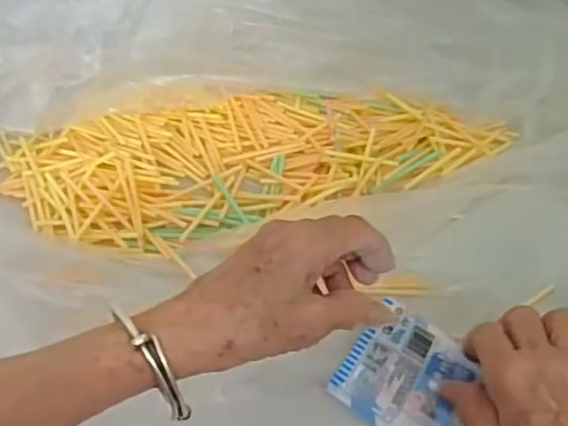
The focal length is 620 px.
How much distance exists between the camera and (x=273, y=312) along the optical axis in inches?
11.10

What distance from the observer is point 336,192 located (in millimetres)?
457

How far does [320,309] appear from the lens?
301mm

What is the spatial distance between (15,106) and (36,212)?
94 mm

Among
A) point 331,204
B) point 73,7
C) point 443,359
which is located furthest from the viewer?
point 73,7

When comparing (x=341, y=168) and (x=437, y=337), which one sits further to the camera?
(x=341, y=168)

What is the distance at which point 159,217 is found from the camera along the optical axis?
0.463m

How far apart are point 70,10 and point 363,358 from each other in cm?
36.3

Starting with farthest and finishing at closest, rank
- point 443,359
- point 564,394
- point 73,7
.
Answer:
point 73,7 → point 443,359 → point 564,394

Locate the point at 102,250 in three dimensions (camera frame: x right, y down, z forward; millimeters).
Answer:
(-128, 26, 438)

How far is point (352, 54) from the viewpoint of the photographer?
525 millimetres

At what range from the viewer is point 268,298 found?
0.281 m

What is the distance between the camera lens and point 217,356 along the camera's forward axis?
275 mm

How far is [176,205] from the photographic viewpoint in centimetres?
46.7

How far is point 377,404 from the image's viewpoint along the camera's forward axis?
0.374 meters

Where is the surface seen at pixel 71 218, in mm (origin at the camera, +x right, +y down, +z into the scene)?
(-158, 4, 464)

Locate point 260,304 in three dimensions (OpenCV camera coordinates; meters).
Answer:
(-0.011, 0.041, 0.279)

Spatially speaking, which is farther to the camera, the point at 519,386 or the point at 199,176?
the point at 199,176

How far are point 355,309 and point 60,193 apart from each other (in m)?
0.262

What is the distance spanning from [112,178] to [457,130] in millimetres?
269

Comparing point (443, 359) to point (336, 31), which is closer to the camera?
point (443, 359)

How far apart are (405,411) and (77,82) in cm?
37.0

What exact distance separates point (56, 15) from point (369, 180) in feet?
0.913
